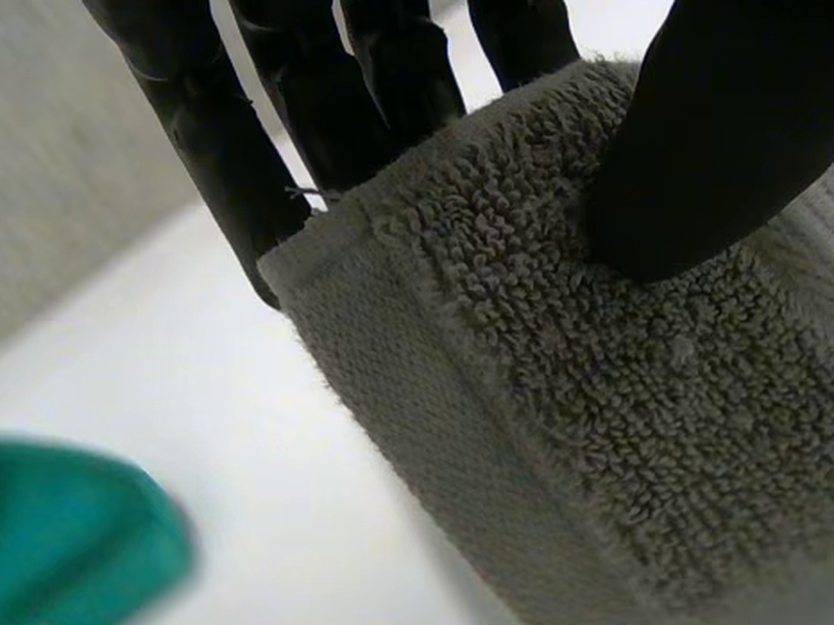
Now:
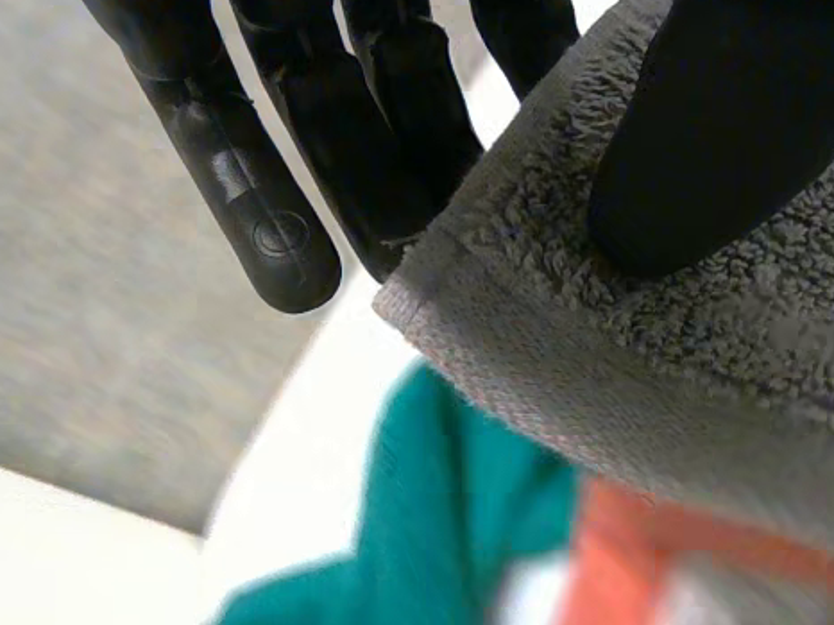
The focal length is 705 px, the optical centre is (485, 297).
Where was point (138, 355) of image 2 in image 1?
out of view
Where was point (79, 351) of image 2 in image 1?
out of view
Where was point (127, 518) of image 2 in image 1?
out of view
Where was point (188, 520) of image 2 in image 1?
out of view
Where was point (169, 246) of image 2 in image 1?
out of view
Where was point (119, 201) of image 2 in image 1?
out of view
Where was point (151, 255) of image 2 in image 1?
out of view
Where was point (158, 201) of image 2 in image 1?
out of view
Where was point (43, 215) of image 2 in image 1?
out of view
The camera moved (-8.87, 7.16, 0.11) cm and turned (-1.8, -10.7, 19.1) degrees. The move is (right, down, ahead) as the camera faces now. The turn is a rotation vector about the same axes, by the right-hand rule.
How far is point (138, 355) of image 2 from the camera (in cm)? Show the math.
In image 1: out of view, so can't triangulate
Depth ≈ 62.4 cm
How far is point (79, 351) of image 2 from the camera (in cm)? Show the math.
In image 1: out of view, so can't triangulate
Depth ≈ 60.6 cm
